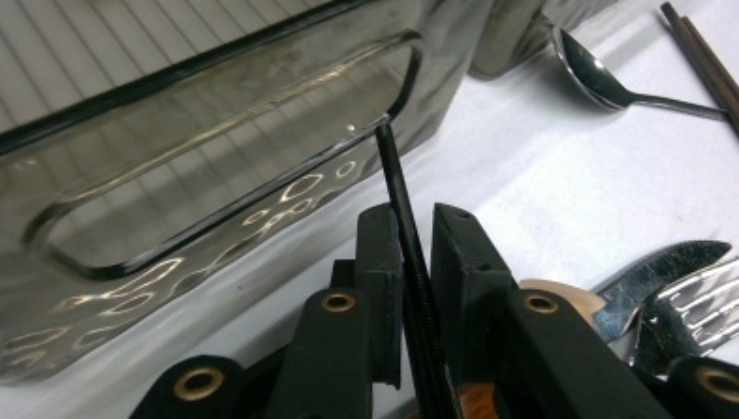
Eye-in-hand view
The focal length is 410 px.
the point at <676, 205>/the point at <324, 31> closer to camera = The point at <324, 31>
the point at <736, 406> camera distance = 5.0 cm
the point at <390, 350> distance from the point at <94, 393> = 8.3 cm
viewer distance to the point at <94, 393> = 10.5 cm
farther one between the point at <489, 89> and the point at <390, 350> = The point at <489, 89>
